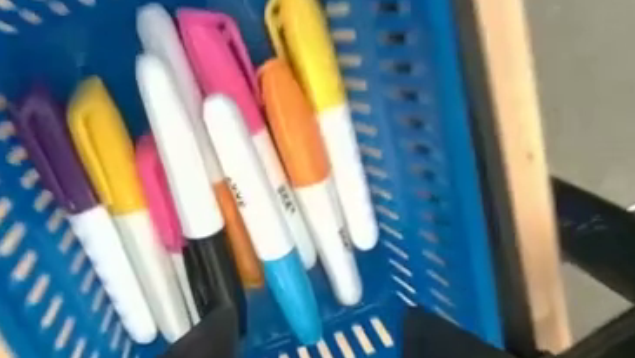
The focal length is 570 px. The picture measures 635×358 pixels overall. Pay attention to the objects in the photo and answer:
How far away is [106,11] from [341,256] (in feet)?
0.327

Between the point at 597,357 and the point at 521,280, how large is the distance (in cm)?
4.0

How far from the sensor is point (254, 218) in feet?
0.539

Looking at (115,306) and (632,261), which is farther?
(632,261)

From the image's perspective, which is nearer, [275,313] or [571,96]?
[275,313]

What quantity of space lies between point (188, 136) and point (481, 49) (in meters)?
0.088

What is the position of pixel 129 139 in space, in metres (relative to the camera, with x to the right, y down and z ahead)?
(-0.054, -0.011, 0.158)

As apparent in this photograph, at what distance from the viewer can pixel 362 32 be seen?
150mm

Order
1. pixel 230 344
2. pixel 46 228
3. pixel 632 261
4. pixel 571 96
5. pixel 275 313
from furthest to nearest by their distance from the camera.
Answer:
pixel 571 96 > pixel 632 261 > pixel 275 313 > pixel 46 228 > pixel 230 344

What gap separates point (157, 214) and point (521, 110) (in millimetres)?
125

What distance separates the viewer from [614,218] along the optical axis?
0.255m

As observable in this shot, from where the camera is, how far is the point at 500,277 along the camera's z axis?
0.643ft

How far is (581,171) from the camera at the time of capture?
4.248ft

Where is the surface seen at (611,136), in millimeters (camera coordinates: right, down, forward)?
(630, -88, 1288)

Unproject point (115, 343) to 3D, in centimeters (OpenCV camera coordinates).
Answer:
(-6.2, 5.0, 16.3)

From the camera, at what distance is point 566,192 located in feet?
0.921

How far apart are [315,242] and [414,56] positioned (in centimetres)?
6.9

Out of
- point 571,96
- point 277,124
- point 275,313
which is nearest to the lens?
point 277,124

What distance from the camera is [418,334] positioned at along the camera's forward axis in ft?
0.315

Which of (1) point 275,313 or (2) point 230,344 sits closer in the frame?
(2) point 230,344

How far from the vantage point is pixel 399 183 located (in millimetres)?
164

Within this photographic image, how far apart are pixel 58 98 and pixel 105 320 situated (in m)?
0.066

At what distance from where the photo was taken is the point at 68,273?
0.148 meters
